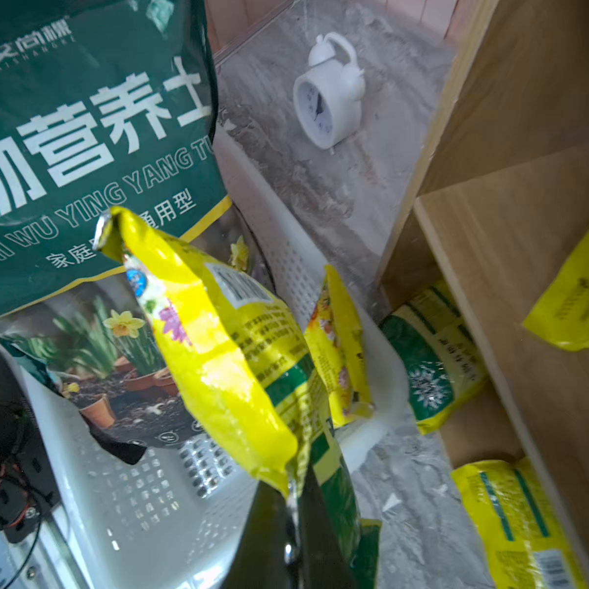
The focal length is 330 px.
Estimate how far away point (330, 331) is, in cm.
24.3
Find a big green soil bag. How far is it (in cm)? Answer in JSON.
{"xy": [30, 115], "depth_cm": 16.4}
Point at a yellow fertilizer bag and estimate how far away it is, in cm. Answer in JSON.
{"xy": [334, 330], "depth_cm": 24.0}
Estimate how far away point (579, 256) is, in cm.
18.7
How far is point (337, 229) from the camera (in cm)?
41.9
